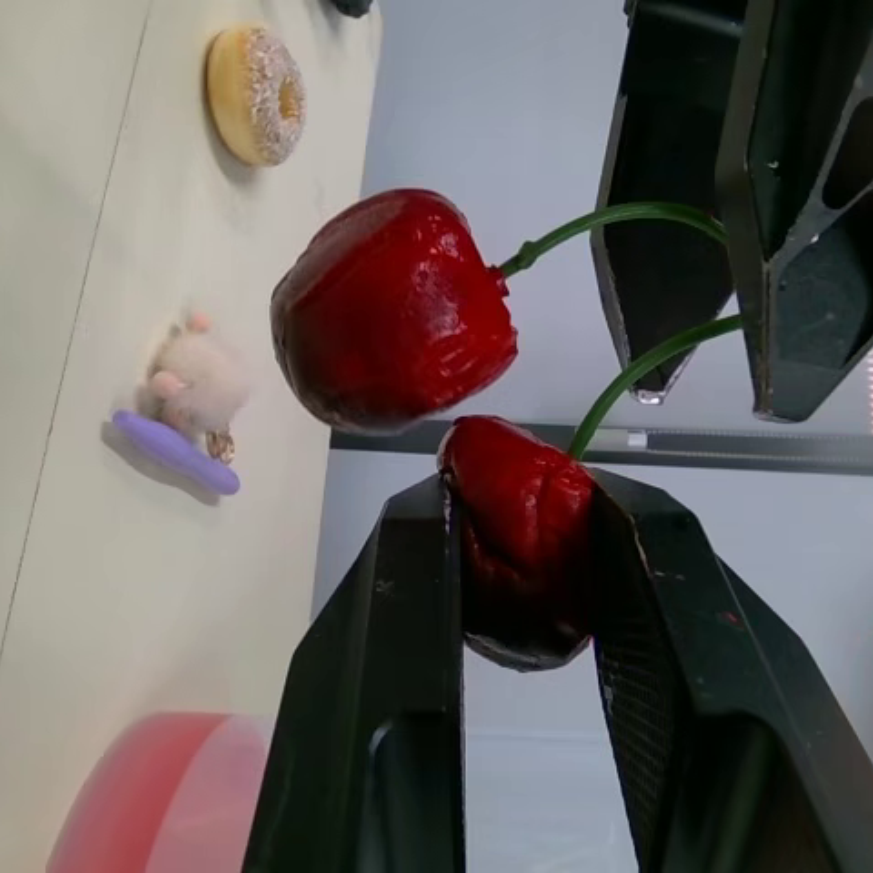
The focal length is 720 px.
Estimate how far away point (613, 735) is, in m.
0.078
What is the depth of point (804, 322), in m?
0.082
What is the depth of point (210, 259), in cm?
40.6
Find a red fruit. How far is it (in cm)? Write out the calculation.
Location: (390, 317)
Endpoints: (286, 376), (481, 259)
Size in the image = sqrt((481 - 286)^2 + (376 - 259)^2) = 227 px
Physical size ≈ 2.9 cm
Distance from the camera = focal length * physical size / size in the image = 720 * 2.9 / 227 = 9.2 cm
